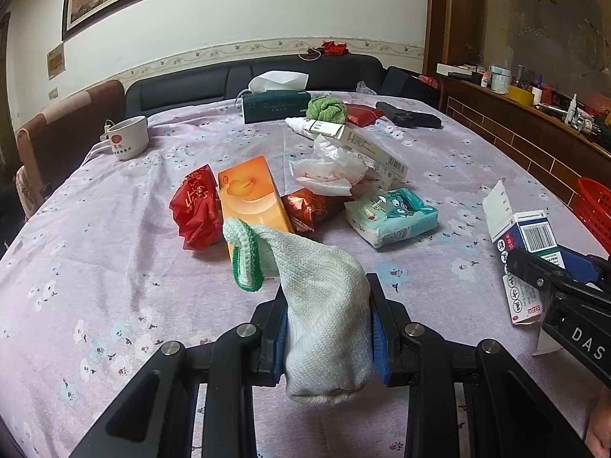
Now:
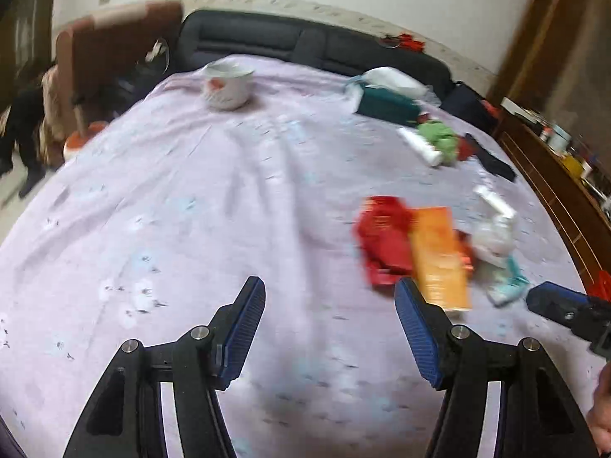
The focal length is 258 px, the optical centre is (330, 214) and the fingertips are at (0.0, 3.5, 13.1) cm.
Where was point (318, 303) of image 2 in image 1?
[142, 274]
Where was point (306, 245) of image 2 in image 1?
[144, 233]
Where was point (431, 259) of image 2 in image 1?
[238, 209]
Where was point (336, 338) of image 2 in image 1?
[147, 301]
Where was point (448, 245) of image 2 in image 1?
[261, 191]
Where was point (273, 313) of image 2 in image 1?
[112, 287]
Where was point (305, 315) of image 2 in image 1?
[130, 285]
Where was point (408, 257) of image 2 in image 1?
[215, 214]
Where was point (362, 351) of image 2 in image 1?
[166, 311]
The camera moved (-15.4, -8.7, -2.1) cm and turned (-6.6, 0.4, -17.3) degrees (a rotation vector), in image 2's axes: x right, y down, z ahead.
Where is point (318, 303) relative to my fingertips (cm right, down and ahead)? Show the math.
Match in image 1: (142, 274)
Lens distortion: too large to triangulate
Depth by eye ~ 19.1 cm
Right of the camera ~ -0.9 cm
Down from the camera ~ 6.8 cm
From the fingertips = (right, down, depth) - fingertips = (-0.9, 6.8, 19.1) - (0.0, 3.5, 13.1) = (-0.9, 3.3, 6.0) cm
Between the fingers? no
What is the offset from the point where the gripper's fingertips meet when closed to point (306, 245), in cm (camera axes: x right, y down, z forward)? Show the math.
Match in image 1: (144, 233)
Lens distortion: too large to triangulate
Depth by eye ~ 22.5 cm
Right of the camera = (x - centre x) * depth / focal length = (306 - 330) * 22.5 / 258 = -2.1 cm
Down from the camera = (y - centre y) * depth / focal length = (245 - 214) * 22.5 / 258 = 2.7 cm
From the fingertips = (right, down, depth) - fingertips = (-2.1, 2.7, 22.5) - (0.0, 3.5, 13.1) = (-2.1, -0.8, 9.4) cm
Between the fingers? no
